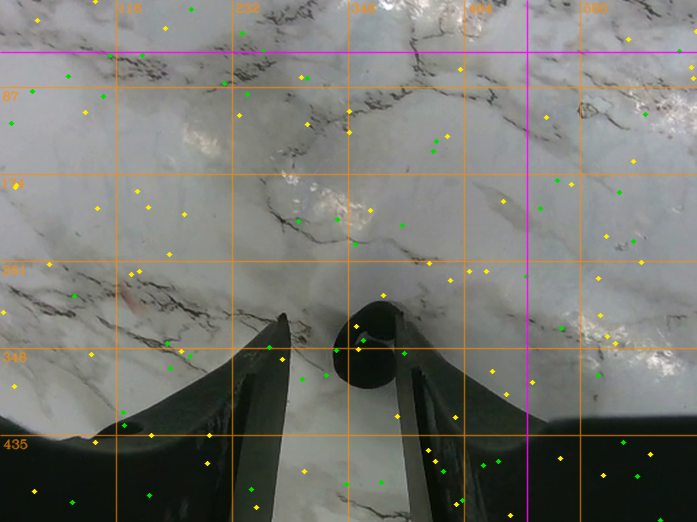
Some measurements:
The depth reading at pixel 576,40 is 12 cm.
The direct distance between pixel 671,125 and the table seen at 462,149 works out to 5 cm.
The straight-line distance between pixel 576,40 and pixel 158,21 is 12 cm.
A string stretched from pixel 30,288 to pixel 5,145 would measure 5 cm.
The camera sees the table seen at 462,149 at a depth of 14 cm.
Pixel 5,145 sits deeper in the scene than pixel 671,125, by 6 cm.
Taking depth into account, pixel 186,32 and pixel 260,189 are 5 cm apart.
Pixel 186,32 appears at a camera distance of 15 cm.
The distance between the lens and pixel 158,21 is 15 cm.
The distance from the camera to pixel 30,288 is 20 cm.
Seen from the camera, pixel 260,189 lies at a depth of 16 cm.
